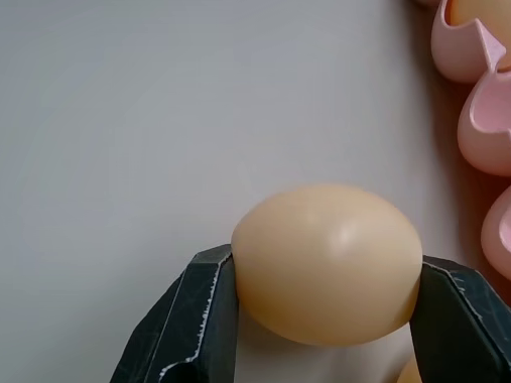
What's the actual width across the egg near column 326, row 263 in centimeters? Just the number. 4.1
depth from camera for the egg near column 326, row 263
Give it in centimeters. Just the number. 8.0
